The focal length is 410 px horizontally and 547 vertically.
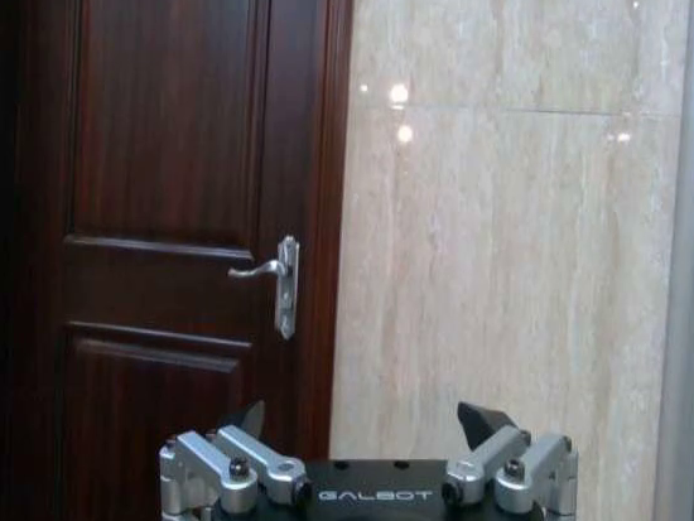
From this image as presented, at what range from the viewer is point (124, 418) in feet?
2.773

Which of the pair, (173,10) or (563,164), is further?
(173,10)

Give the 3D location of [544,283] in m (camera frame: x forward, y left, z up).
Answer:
(0.646, -0.314, -0.027)

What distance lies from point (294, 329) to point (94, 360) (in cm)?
45.0

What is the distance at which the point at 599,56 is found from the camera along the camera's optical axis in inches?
25.27

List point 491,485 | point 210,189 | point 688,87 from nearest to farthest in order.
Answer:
point 491,485
point 688,87
point 210,189

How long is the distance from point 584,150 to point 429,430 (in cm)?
41.3

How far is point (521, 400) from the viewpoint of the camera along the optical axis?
0.647 m

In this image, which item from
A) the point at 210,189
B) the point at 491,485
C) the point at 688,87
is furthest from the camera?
the point at 210,189

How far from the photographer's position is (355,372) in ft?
2.237

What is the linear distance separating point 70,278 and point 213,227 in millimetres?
341

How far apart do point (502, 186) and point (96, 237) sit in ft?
2.665

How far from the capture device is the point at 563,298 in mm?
643

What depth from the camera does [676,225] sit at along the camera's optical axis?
61.9 cm

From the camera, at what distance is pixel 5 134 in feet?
2.796

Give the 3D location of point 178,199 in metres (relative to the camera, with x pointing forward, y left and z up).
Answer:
(0.837, 0.346, 0.093)

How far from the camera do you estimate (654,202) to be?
628mm

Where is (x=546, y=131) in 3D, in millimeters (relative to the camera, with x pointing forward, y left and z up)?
(650, -316, 152)

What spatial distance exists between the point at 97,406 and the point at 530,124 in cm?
93.8

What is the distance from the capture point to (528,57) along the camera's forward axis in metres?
0.655

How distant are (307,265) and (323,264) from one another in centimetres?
3.1

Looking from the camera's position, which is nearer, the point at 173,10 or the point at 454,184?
the point at 454,184

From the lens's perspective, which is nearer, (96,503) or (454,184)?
(454,184)
